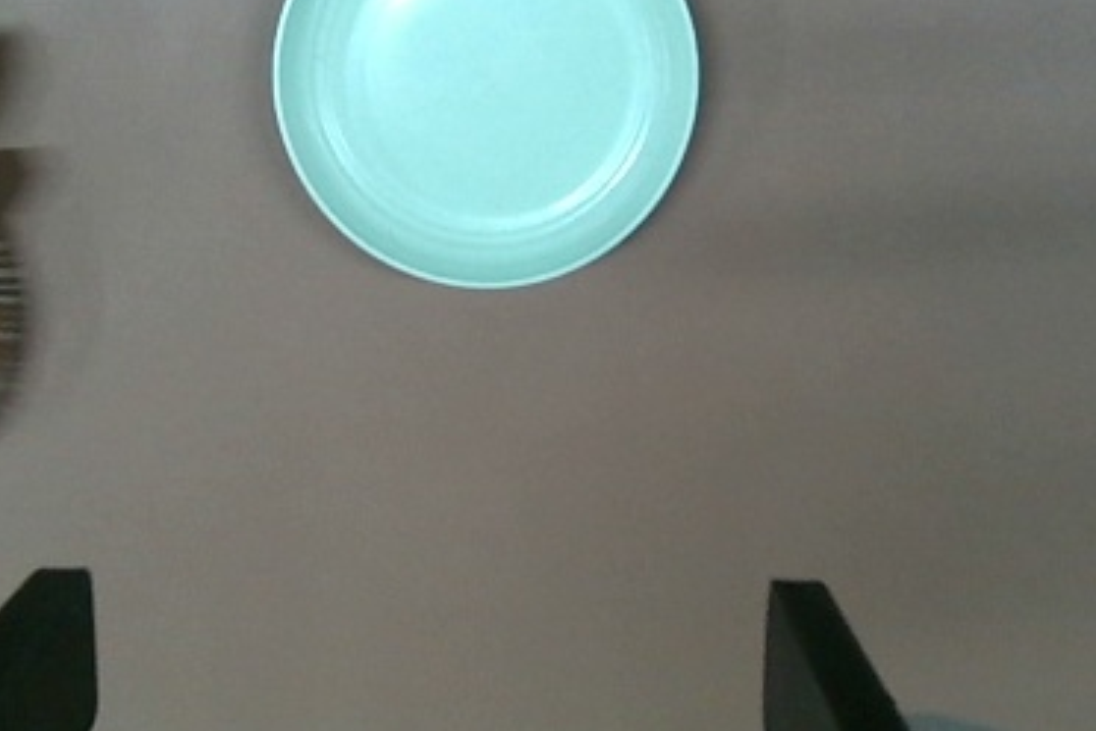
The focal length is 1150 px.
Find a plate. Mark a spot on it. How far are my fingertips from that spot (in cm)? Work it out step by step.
Where the fingertips would meet: pixel (432, 645), depth ~ 16.4 cm
Plate: pixel (484, 51), depth ~ 55.0 cm
Forward = object depth - fingertip depth = 55.0 - 16.4 = 38.6 cm
Right of the fingertips ~ 0.1 cm
Down from the fingertips ~ -14.0 cm
Straight-line distance = sqrt(forward**2 + right**2 + down**2) = sqrt(38.6**2 + 0.1**2 + (-14.0)**2) = 41.1 cm
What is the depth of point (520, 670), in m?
0.636
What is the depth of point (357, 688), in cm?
64.1
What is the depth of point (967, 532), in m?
0.609
